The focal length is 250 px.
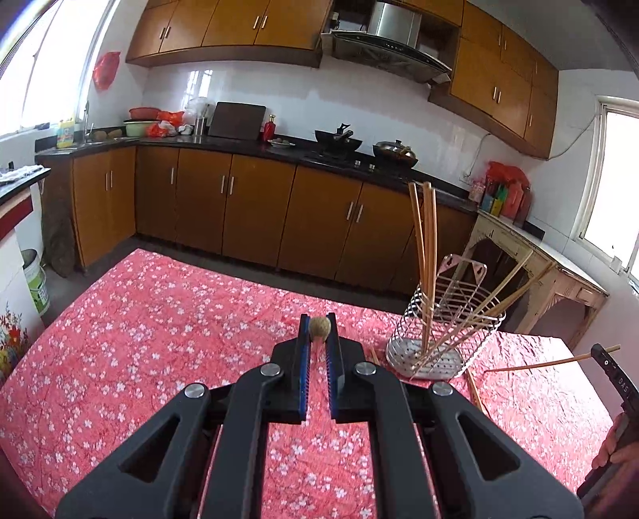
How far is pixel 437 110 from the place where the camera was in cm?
152.9

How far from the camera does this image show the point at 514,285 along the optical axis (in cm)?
120.7

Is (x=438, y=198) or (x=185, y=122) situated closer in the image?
(x=438, y=198)

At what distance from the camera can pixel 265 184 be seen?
51.82 inches

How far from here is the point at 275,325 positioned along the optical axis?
345mm

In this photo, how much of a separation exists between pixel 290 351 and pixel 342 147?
4.879ft

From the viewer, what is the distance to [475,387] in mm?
292

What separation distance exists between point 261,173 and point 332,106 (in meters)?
0.84

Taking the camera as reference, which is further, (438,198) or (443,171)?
(443,171)

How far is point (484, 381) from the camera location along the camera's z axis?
31.4 centimetres

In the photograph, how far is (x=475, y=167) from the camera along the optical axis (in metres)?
1.70

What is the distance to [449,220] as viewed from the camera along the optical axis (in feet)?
4.48

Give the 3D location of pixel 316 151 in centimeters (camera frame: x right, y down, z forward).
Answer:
(-2.0, -77.7, 165.8)

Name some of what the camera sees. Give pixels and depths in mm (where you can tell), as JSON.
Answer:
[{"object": "wire utensil holder", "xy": [443, 331]}, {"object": "table", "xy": [140, 339], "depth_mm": 244}, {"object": "wooden chopstick", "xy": [320, 328], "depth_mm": 110}]

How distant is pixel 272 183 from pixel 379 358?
3.892ft

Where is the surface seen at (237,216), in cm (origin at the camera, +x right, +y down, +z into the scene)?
(-48.8, -25.9, 140.9)

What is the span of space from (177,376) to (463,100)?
1897 millimetres

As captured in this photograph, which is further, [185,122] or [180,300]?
[185,122]
